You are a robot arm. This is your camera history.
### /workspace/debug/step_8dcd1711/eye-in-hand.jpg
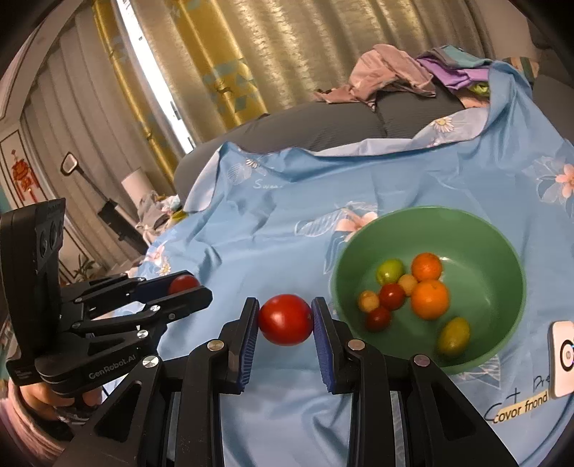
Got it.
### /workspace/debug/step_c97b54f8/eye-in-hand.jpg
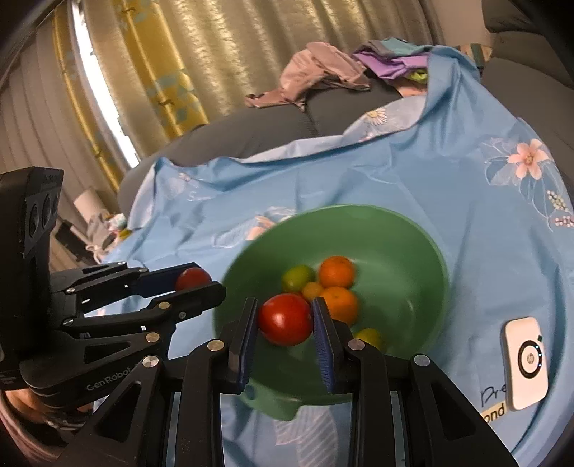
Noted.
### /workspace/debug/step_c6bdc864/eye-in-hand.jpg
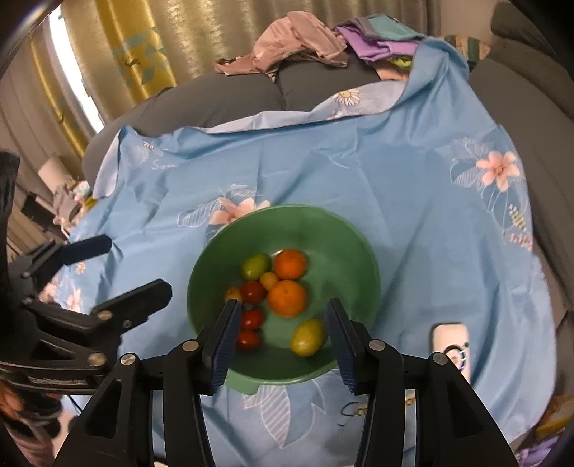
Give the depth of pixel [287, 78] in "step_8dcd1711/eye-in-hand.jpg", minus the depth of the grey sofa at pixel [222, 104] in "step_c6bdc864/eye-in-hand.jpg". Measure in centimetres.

32.1 centimeters.

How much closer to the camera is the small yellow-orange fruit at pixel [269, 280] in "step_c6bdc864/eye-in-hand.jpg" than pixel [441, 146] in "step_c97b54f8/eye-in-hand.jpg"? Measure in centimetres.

12.2 centimeters.

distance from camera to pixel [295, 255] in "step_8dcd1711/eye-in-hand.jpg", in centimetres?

Around 37.9 centimeters.

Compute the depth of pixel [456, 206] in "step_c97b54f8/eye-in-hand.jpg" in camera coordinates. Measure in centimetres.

Around 27.9 centimeters.

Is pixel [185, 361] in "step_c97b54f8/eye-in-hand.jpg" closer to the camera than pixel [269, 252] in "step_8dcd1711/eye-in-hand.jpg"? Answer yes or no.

Yes.

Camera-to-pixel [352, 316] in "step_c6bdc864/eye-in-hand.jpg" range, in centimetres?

Around 23.7 centimeters.

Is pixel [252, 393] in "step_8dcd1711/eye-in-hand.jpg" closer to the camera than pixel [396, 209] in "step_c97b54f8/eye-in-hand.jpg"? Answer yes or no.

Yes.

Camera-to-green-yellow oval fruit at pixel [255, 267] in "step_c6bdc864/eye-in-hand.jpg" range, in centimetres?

Around 28.9 centimeters.

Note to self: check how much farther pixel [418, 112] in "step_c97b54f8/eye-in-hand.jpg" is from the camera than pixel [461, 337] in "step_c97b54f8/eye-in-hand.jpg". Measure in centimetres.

Around 23.8 centimeters.

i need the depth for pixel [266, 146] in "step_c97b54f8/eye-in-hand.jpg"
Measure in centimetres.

Around 56.4 centimeters.

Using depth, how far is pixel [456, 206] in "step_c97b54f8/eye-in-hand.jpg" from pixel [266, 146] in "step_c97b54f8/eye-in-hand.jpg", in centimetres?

Around 48.6 centimeters.

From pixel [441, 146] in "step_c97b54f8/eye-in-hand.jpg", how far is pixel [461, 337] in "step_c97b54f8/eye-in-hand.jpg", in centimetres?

Around 46.2 centimeters.

